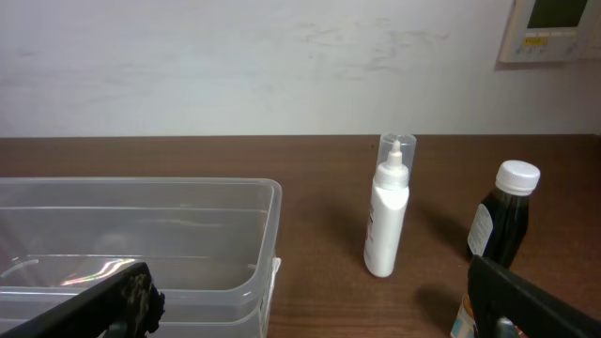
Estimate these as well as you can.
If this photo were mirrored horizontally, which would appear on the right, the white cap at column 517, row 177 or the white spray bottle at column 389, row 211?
the white spray bottle

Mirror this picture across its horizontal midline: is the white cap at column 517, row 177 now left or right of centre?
right

